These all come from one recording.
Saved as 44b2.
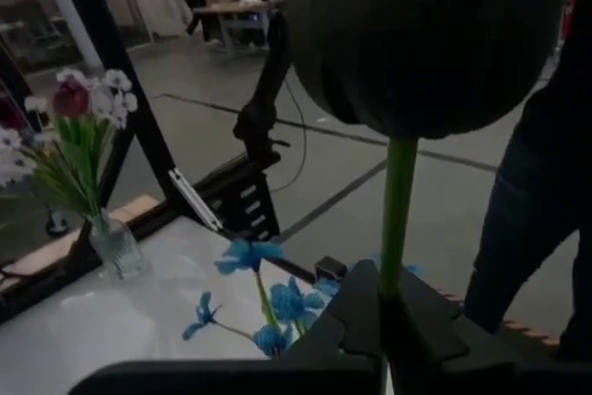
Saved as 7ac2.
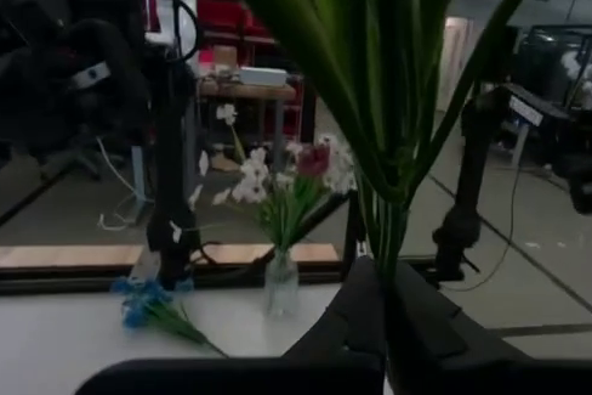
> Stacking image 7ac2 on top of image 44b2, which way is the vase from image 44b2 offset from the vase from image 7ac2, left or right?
left
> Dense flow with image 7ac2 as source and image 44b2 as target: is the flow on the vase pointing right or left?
left
